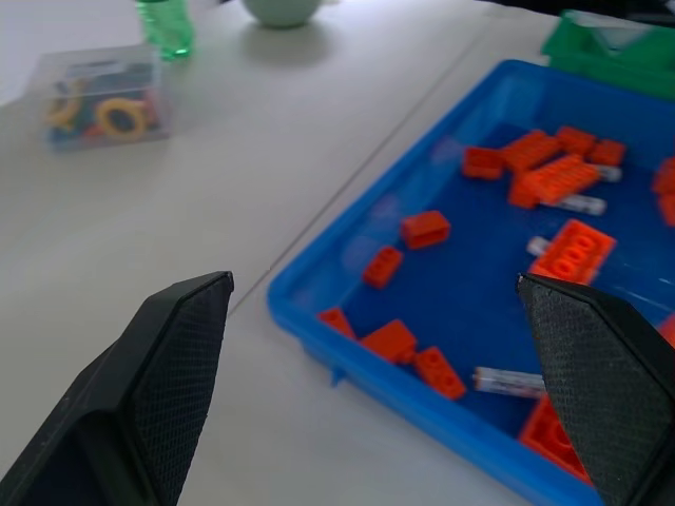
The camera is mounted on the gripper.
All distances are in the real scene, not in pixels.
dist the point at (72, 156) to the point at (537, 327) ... 44.3 centimeters
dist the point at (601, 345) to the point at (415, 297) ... 20.6 centimeters
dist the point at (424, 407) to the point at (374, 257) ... 13.0 centimeters
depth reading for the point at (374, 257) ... 28.8 centimeters
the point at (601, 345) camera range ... 7.1 centimeters
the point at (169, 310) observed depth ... 7.2 centimeters
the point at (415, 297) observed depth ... 27.6 centimeters
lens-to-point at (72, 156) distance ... 39.6 centimeters
